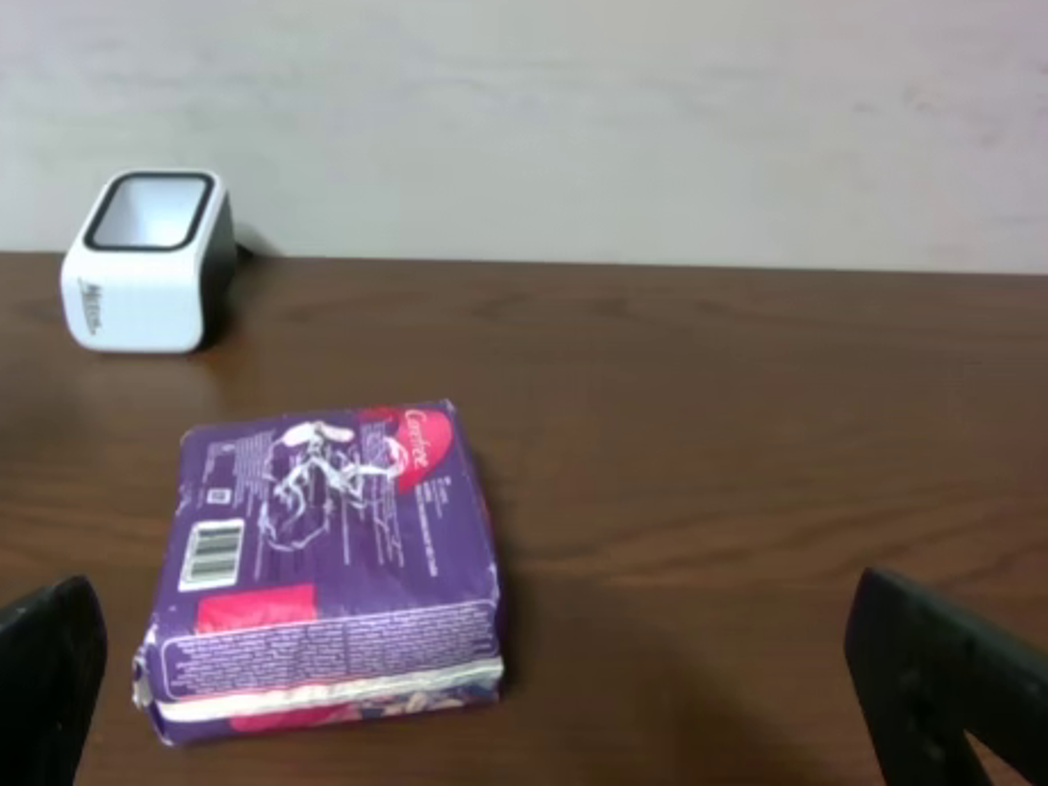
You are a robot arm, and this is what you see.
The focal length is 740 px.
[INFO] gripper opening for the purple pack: 10.8 centimeters.
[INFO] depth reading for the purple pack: 23.8 centimeters.
